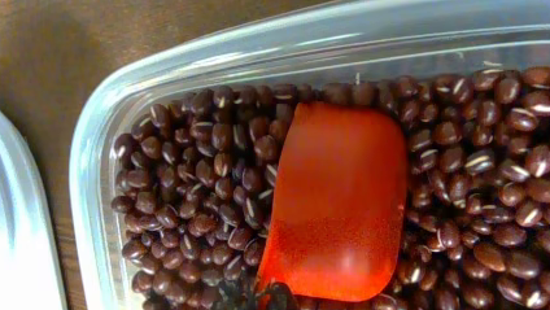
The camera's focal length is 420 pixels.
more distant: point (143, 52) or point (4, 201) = point (4, 201)
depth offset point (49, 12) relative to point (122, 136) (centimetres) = 12
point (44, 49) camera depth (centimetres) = 25
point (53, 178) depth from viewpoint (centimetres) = 27
